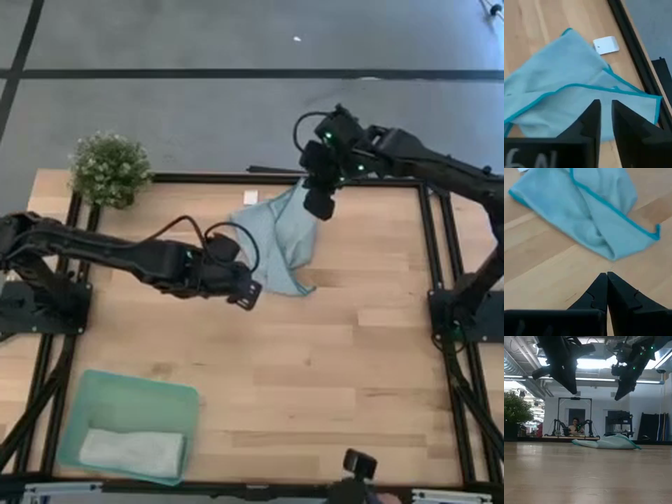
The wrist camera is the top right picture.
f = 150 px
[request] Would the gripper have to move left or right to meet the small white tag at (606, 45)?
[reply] right
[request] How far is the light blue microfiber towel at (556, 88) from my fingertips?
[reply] roughly 19.8 centimetres
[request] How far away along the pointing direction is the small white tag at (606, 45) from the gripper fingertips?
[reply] roughly 23.2 centimetres
